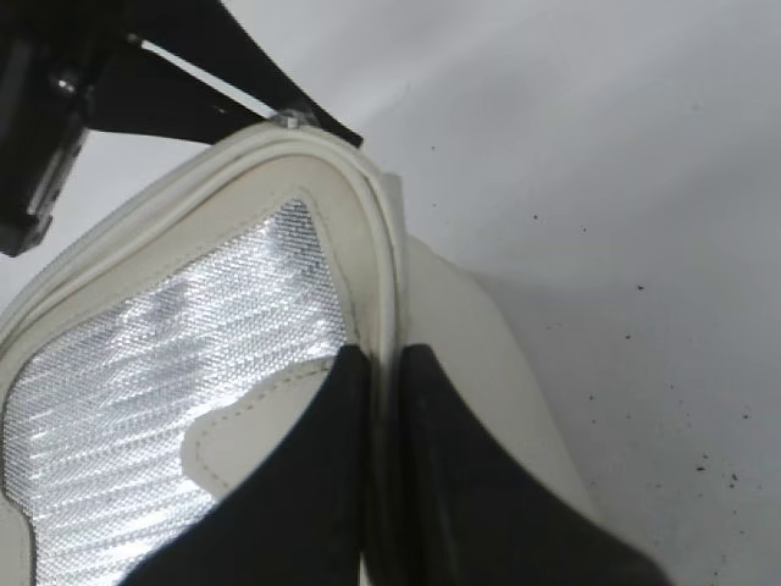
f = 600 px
How far are you from the bag @ (381, 354)? Measure from the fingertips.
About 1.2 centimetres.
